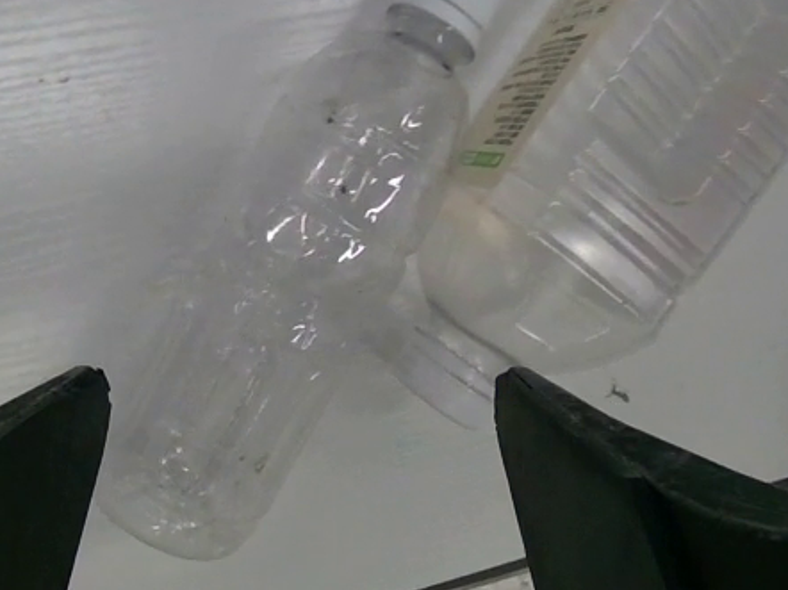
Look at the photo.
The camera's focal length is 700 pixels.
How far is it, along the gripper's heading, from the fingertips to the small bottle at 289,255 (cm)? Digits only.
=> 9.1
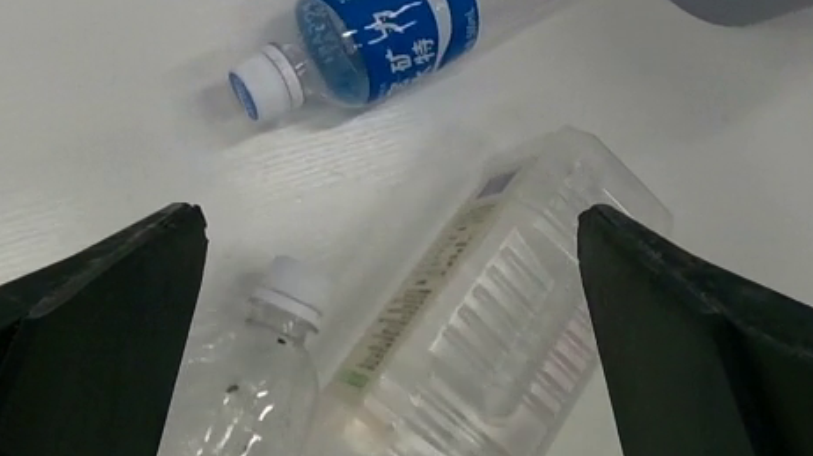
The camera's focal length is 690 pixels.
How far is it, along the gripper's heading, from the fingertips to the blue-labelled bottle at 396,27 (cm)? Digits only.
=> 15.2
